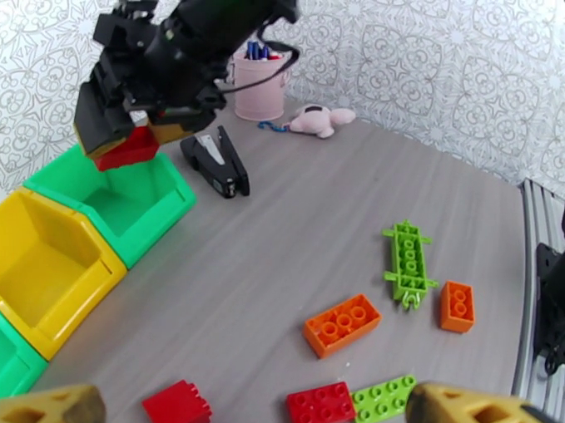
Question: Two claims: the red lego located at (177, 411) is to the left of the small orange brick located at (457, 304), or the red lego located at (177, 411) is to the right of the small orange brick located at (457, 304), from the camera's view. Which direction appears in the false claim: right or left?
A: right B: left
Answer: A

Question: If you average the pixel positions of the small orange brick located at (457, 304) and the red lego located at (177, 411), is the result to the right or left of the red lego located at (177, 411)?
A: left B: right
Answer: B

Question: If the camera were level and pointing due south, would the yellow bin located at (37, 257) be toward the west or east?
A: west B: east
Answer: B

